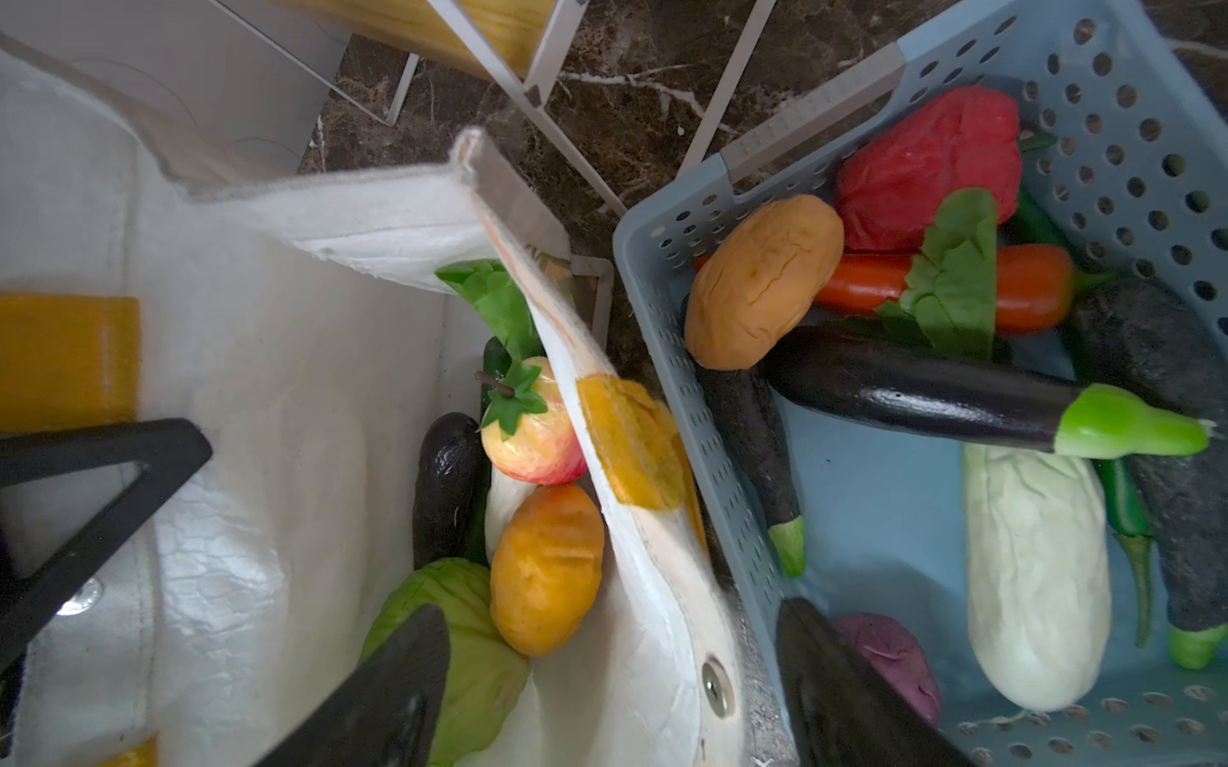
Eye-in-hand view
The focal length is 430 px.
- Can I get the width of the potato at (x=756, y=286), in inches? Roughly is fine. Use a full sentence.
- The span of the potato at (x=756, y=286) from edge to edge is 2in.
- Please report the distance between the lens and the dark eggplant at (x=454, y=461). (in inches) Roughly is fine. Use a full sentence.
- The distance between the lens and the dark eggplant at (x=454, y=461) is 11in.
- Looking at this photo, is the blue basket at (x=872, y=547) or the potato at (x=756, y=286) farther from where the picture was taken? Use a full sentence.
- Between the blue basket at (x=872, y=547) and the potato at (x=756, y=286), the greater distance from the camera belongs to the blue basket.
